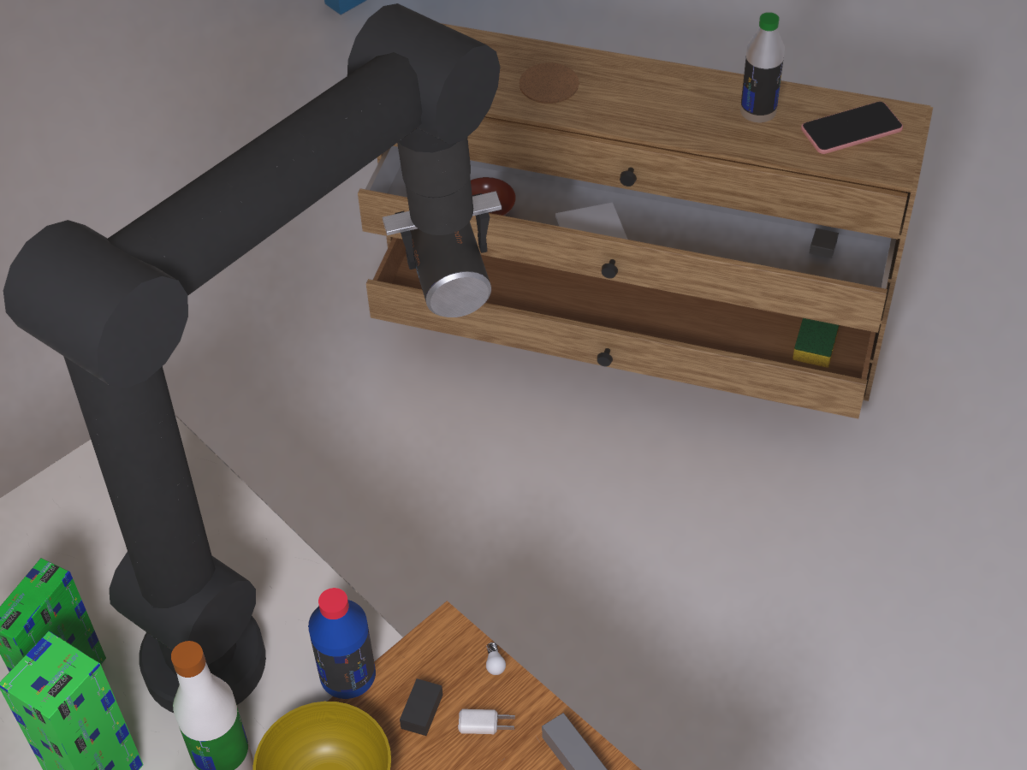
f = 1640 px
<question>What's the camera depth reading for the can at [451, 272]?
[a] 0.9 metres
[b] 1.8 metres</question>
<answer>[b]</answer>
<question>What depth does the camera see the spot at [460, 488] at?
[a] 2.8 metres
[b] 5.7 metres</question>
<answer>[a]</answer>
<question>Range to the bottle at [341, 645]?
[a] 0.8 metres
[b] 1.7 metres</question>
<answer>[b]</answer>
